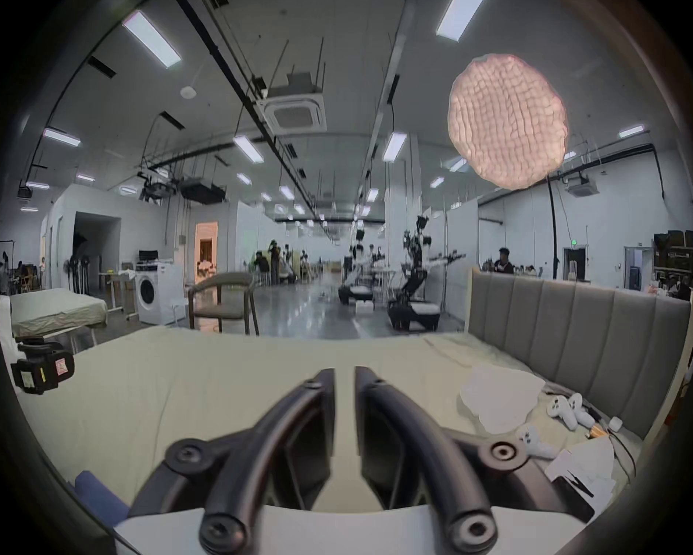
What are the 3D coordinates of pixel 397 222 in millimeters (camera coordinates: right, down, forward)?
(1538, -1660, 6048)

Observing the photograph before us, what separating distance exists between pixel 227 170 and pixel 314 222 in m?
4.008

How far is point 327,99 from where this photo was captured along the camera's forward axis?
3.998m

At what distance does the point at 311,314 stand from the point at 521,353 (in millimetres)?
3221

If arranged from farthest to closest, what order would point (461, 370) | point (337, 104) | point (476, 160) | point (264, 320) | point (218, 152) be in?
point (218, 152) > point (337, 104) > point (264, 320) > point (476, 160) > point (461, 370)

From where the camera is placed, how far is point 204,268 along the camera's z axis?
650.4 centimetres

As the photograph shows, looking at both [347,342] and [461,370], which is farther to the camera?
[347,342]

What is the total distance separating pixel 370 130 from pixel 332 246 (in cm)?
428.8

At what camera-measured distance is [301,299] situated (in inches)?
185.01

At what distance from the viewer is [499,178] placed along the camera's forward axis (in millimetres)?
983

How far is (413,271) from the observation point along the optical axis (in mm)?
2709

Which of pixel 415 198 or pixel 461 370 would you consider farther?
pixel 415 198

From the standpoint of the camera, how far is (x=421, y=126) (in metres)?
4.898

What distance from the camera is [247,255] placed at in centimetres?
698.4

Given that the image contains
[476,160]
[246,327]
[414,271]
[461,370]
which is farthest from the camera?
[414,271]

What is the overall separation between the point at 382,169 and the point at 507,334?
7.147 m

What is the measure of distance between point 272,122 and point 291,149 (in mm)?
4085

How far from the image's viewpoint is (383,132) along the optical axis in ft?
18.037

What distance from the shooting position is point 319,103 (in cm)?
242.1

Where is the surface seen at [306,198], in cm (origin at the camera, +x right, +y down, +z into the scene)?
(-158.2, -312.3, 778.0)

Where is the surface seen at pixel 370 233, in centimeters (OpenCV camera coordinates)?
(93.4, -168.1, 791.1)

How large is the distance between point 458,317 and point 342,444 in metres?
3.081
